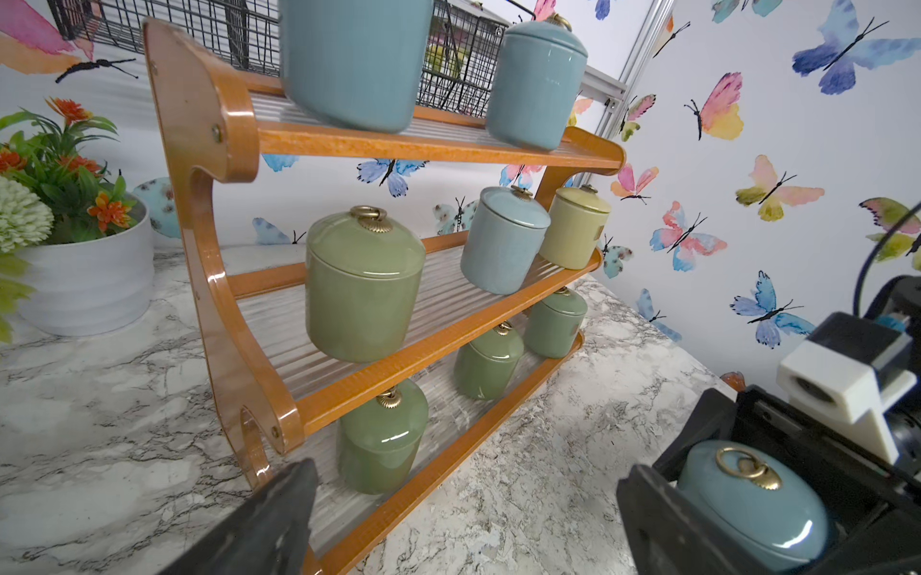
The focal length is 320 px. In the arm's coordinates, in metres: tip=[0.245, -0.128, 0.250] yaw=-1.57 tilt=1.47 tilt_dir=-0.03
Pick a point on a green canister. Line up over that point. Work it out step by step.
Green canister: at (382, 428)
Spot straight below the gripper: below the image
Error right in the image: about -0.026 m
Error up in the image: about 0.109 m
Image right, in the arm's axes = (cos(yaw), sin(yaw)) = (cos(-1.57), sin(-1.57)) = (0.001, -1.000)
Image up, in the arm's axes = (-sin(yaw), cos(yaw)) = (1.000, 0.001)
Move = error right * image right + error up * image up = -0.026 * (0.001, -1.000) + 0.109 * (1.000, 0.001) = (0.109, 0.026) m
Goal = tip + move = (0.245, -0.128) + (0.109, 0.026) = (0.354, -0.102) m
Length of the move = sqrt(0.109^2 + 0.026^2) = 0.112 m
Lined up to begin with (within 0.02 m)? 0.112 >= 0.02, so no
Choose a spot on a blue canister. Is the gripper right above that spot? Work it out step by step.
Blue canister: at (353, 44)
Spot straight below the gripper: below the image
Error right in the image: about -0.079 m
Error up in the image: about 0.137 m
Image right, in the arm's axes = (cos(yaw), sin(yaw)) = (cos(-1.57), sin(-1.57)) = (0.001, -1.000)
Image up, in the arm's axes = (-sin(yaw), cos(yaw)) = (1.000, 0.001)
Move = error right * image right + error up * image up = -0.079 * (0.001, -1.000) + 0.137 * (1.000, 0.001) = (0.137, 0.079) m
Goal = tip + move = (0.245, -0.128) + (0.137, 0.079) = (0.382, -0.049) m
Length of the move = sqrt(0.137^2 + 0.079^2) = 0.158 m
Lined up (within 0.02 m)? 0.158 >= 0.02, so no
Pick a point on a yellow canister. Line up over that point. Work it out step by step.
Yellow canister: at (580, 210)
Spot straight below the gripper: below the image
Error right in the image: about 0.160 m
Error up in the image: about 0.353 m
Image right, in the arm's axes = (cos(yaw), sin(yaw)) = (cos(-1.57), sin(-1.57)) = (0.001, -1.000)
Image up, in the arm's axes = (-sin(yaw), cos(yaw)) = (1.000, 0.001)
Move = error right * image right + error up * image up = 0.160 * (0.001, -1.000) + 0.353 * (1.000, 0.001) = (0.353, -0.160) m
Goal = tip + move = (0.245, -0.128) + (0.353, -0.160) = (0.598, -0.288) m
Length of the move = sqrt(0.353^2 + (-0.160)^2) = 0.388 m
Lined up to begin with (within 0.02 m)? 0.388 >= 0.02, so no
